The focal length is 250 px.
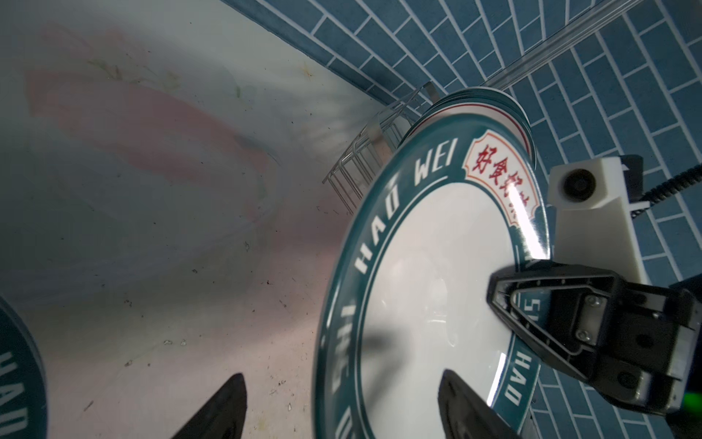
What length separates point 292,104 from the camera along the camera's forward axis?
328mm

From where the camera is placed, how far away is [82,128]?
16.7 cm

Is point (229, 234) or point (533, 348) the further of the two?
point (229, 234)

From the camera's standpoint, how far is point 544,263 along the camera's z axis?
180 millimetres

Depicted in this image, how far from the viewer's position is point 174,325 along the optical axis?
17.2cm

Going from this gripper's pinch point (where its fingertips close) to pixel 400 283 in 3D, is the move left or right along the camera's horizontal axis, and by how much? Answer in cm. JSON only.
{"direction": "right", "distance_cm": 2.5}

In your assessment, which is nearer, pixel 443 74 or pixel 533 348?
pixel 533 348

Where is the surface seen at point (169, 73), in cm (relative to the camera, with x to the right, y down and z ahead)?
(-15.5, -14.0, 22.1)

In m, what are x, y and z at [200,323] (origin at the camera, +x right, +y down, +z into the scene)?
(-0.105, 0.058, 0.183)

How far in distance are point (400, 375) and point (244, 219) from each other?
18.6cm

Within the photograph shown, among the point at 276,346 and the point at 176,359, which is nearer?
the point at 176,359

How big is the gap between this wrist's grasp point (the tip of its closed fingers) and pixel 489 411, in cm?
5.0

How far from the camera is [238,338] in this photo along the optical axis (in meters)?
0.198

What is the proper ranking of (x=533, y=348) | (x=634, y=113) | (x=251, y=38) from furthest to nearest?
(x=634, y=113), (x=251, y=38), (x=533, y=348)

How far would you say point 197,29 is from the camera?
256 mm

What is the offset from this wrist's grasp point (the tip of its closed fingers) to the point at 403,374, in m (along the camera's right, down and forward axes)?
(0.028, 0.005, 0.015)

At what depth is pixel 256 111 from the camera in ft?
0.922

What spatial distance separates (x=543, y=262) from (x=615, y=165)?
6.8cm

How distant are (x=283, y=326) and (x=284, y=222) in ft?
0.321

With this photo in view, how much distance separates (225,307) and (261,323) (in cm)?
3.5

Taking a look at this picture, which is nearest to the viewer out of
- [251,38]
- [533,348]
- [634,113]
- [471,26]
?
[533,348]

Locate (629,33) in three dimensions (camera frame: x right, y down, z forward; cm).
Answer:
(59.1, -39.9, 51.1)

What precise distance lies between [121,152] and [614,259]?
336 millimetres

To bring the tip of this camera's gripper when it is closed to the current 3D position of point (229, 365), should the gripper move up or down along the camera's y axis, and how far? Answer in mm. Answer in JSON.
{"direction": "down", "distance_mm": 38}

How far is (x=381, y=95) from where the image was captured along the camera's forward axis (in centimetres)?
58.0

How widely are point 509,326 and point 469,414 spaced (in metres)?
0.132

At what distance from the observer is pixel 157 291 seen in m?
0.170
